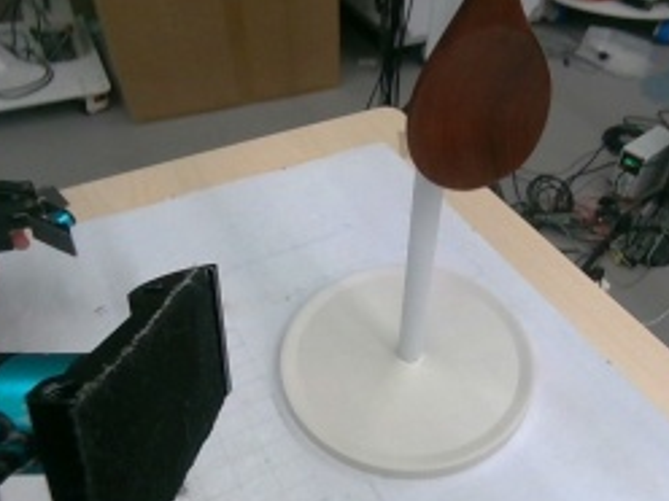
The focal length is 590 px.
Point (584, 192) has a depth from the camera of 1.7 metres.
Between point (284, 440) and point (49, 47), the distance is 2.1 metres.
Seen from the camera, point (49, 47) lies at a depth of 2.1 metres.
The range from the camera to point (284, 440) is 0.4 metres.
From where the picture was taken, point (268, 82) is about 2.1 metres away.
Point (349, 84) sits 2.2 metres from the camera.
Out of point (594, 386) and point (71, 1), the one further from the camera is point (71, 1).
The estimated distance from point (71, 1) to point (584, 192) is 2.0 metres.
